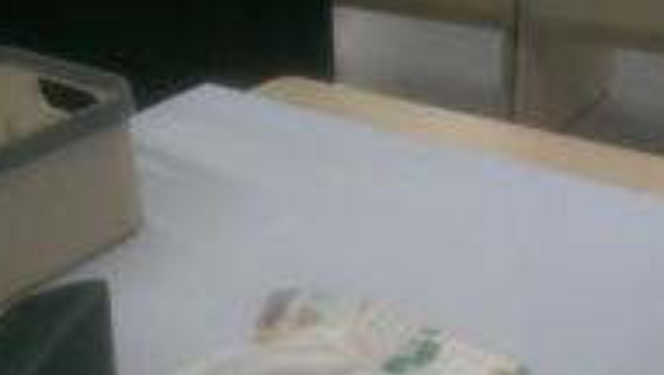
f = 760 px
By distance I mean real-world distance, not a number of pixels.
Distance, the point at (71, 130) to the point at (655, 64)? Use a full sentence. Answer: distance from the point at (71, 130) to the point at (655, 64) is roughly 249.6 cm
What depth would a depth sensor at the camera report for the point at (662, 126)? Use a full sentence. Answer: The camera is separated from the point at (662, 126) by 214.2 cm.
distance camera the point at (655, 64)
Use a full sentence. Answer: In this image, the depth of the point at (655, 64) is roughly 256.2 cm.
